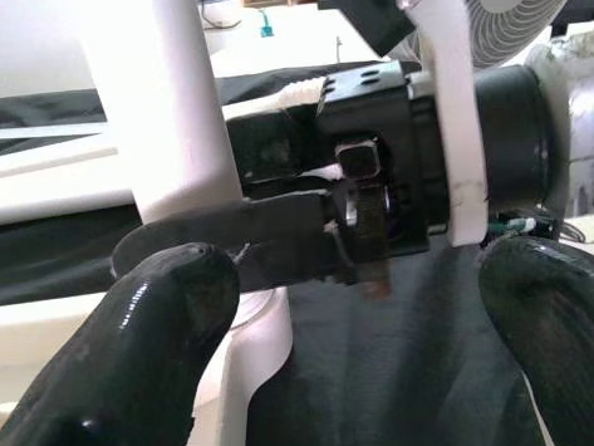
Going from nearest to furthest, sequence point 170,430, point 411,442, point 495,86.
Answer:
point 170,430 < point 495,86 < point 411,442

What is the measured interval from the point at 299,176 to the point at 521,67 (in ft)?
0.253

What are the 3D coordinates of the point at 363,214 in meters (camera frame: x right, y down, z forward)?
(0.018, -0.002, 0.136)

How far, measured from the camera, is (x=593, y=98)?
0.402ft

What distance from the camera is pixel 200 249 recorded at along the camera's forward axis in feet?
0.298

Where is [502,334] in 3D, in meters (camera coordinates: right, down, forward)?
(0.038, 0.021, 0.093)

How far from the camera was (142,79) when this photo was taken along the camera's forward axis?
153 millimetres

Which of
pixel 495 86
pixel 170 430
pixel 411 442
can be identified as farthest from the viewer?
pixel 411 442

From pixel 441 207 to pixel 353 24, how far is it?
0.054m

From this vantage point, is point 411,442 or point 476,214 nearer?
point 476,214

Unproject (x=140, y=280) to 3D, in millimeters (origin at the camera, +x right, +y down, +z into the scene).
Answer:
(-23, 9, 77)

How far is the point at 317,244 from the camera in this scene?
5.44 inches

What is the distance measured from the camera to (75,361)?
0.063 m

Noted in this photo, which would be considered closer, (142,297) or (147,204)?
(142,297)

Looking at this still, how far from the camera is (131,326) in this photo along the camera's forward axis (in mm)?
68

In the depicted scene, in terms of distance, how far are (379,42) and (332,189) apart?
0.040 m

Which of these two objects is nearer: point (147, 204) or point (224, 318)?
point (224, 318)

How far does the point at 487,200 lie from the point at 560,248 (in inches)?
2.41

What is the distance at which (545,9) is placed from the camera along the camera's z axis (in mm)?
451

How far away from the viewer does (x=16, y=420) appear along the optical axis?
60 millimetres

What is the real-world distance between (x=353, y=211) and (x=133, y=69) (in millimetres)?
77

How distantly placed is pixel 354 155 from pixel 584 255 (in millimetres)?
70

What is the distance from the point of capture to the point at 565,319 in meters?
0.071
